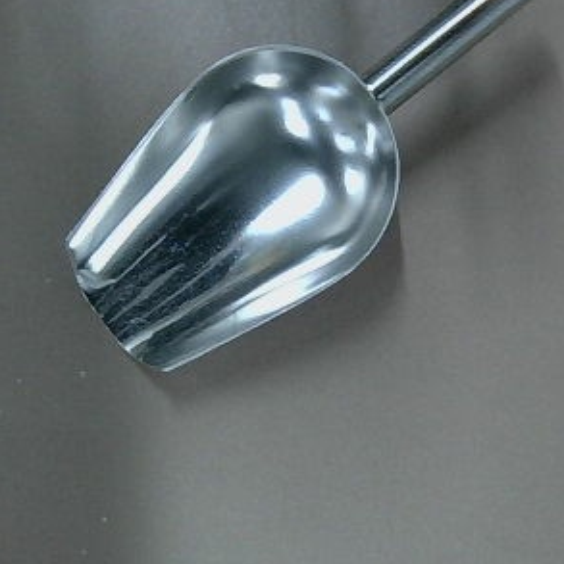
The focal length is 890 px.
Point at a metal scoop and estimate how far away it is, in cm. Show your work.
Pixel: (245, 230)
Endpoints: (253, 49), (397, 193)
Size in pixels = sqrt((397 - 253)**2 + (193 - 49)**2) = 204 px
Physical size ~ 7.9 cm
Depth = focal length * physical size / size in pixels = 890 * 7.9 / 204 = 34.5 cm
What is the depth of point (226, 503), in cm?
37.7
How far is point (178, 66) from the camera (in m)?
0.384
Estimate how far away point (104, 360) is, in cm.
37.9
